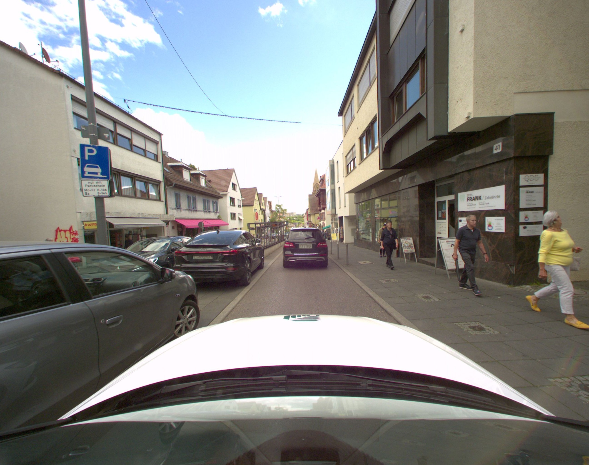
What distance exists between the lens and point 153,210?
18564mm

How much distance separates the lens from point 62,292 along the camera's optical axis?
1567 millimetres

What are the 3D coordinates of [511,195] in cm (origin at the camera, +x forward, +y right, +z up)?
(485, 469, 77)

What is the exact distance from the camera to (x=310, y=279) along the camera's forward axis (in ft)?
23.2

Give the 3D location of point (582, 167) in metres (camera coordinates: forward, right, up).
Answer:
(4.82, 6.21, 1.37)

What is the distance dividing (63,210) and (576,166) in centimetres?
2061

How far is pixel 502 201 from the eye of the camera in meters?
5.08

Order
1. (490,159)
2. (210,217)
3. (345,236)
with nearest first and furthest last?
(490,159) < (345,236) < (210,217)

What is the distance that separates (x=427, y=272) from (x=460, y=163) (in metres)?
3.29

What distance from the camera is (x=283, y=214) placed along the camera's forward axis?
43.5 m

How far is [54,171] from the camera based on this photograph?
39.9ft

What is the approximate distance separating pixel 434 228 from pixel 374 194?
518cm

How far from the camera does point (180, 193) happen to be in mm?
22783

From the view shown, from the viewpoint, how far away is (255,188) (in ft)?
199

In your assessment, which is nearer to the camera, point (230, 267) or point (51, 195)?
point (230, 267)

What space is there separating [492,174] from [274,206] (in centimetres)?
3756

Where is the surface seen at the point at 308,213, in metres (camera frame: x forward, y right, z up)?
(78.72, 3.47, 6.22)

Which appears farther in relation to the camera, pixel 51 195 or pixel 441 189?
pixel 51 195

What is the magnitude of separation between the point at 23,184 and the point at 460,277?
67.9 feet

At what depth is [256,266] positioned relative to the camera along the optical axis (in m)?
7.93

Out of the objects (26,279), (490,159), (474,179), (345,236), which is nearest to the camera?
(26,279)

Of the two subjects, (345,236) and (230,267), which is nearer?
(230,267)

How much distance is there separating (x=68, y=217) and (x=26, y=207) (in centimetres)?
241
